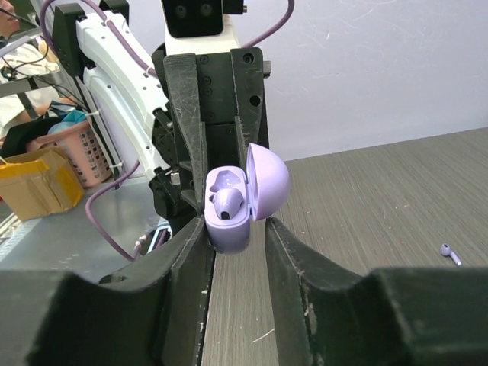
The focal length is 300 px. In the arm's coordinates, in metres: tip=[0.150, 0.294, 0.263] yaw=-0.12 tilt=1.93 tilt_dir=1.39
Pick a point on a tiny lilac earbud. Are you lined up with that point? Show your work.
Tiny lilac earbud: pixel (227, 200)
Going straight down, the gripper lands at: (235, 222)
Error right in the image ≈ -0.002 m
Error up in the image ≈ -0.004 m
Image right, in the arm's axes = (cos(yaw), sin(yaw)) = (cos(-0.12), sin(-0.12)) = (0.993, -0.120)
Image up, in the arm's axes = (-sin(yaw), cos(yaw)) = (0.120, 0.993)
Move = error right × image right + error up × image up = -0.002 × (0.993, -0.120) + (-0.004) × (0.120, 0.993) = (-0.002, -0.004) m
Target = tip + move = (0.150, 0.294) + (-0.002, -0.004) = (0.148, 0.290) m
Length of the move = √((-0.002)² + (-0.004)²) = 0.004 m
Lined up (within 0.02 m)? 0.004 < 0.02, so yes
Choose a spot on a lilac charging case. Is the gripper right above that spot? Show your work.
Lilac charging case: pixel (263, 186)
Going straight down, the gripper lands at: (235, 222)
Error right in the image ≈ 0.016 m
Error up in the image ≈ -0.005 m (measured parallel to the ground, though from here the point appears above the landing spot)
Image right, in the arm's axes = (cos(yaw), sin(yaw)) = (cos(-0.12), sin(-0.12)) = (0.993, -0.120)
Image up, in the arm's axes = (-sin(yaw), cos(yaw)) = (0.120, 0.993)
Move = error right × image right + error up × image up = 0.016 × (0.993, -0.120) + (-0.005) × (0.120, 0.993) = (0.015, -0.007) m
Target = tip + move = (0.150, 0.294) + (0.015, -0.007) = (0.165, 0.287) m
Length of the move = √(0.015² + (-0.007)²) = 0.017 m
Lined up (within 0.02 m)? 0.017 < 0.02, so yes
